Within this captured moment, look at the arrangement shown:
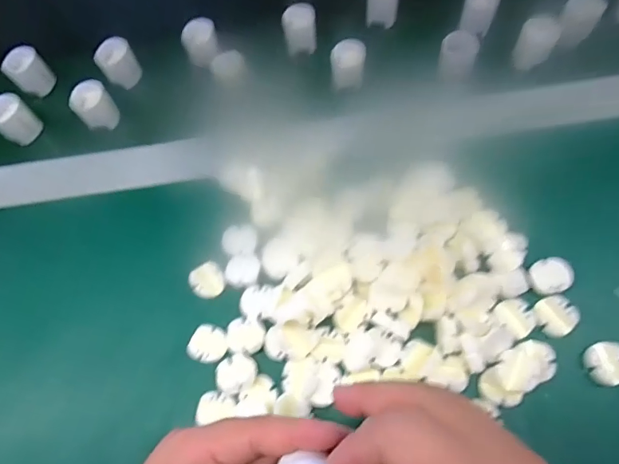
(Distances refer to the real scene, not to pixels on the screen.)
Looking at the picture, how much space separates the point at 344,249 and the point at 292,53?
0.222 metres

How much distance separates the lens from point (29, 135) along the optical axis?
42.9 cm

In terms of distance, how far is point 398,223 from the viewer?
1.153 ft

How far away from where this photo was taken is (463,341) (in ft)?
0.989

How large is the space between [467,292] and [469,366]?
4.9cm

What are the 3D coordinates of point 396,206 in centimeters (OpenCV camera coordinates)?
(6.8, -2.0, 35.5)

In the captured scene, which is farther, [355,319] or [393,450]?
[355,319]

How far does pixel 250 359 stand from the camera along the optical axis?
1.064 feet

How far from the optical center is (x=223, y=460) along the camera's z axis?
211 mm

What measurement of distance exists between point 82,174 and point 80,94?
3.00 inches

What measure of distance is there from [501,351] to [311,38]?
12.80 inches

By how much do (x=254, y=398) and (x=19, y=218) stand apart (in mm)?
262

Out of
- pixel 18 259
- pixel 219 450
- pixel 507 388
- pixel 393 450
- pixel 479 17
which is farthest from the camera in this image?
pixel 479 17

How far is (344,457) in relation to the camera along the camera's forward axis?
7.40 inches

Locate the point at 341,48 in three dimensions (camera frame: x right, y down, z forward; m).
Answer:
(0.029, -0.166, 0.407)

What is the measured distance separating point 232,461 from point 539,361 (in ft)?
0.696

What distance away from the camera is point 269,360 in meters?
0.325

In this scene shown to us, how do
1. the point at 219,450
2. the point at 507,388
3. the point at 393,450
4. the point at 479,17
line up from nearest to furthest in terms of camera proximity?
the point at 393,450 → the point at 219,450 → the point at 507,388 → the point at 479,17

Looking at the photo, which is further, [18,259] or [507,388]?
[18,259]

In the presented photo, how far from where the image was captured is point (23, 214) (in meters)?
0.394

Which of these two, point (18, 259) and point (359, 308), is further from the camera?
point (18, 259)

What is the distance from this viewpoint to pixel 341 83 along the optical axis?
16.38 inches

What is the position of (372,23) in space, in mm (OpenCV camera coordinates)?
(64, -210, 454)
